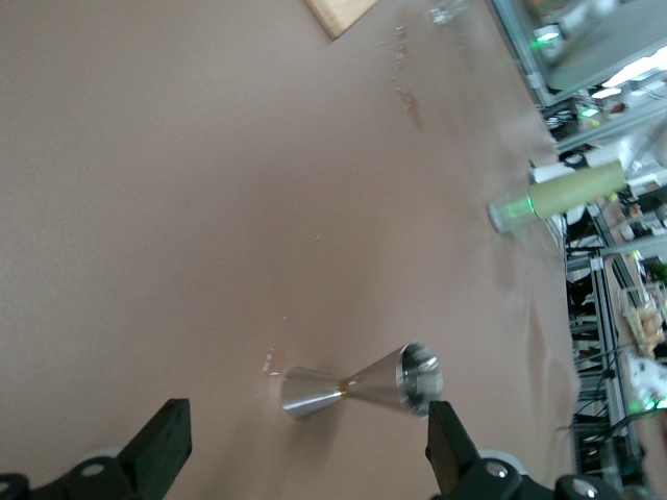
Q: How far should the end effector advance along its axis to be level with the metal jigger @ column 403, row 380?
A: Still 8.7cm.
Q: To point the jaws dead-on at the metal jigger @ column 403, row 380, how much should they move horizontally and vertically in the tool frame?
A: Move 5.2cm right and 2.5cm down.
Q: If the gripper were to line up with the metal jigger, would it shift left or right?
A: Pretty sure it's right.
